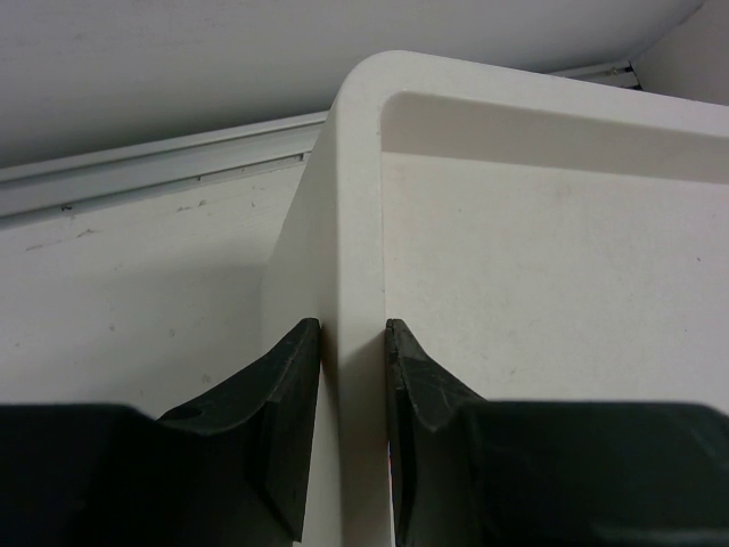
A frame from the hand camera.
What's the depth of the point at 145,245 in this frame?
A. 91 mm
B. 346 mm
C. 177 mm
B
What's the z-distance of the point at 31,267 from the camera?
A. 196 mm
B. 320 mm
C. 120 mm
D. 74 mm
B
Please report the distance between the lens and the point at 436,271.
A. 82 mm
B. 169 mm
B
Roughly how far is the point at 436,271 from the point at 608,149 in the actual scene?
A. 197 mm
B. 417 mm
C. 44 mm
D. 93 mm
D
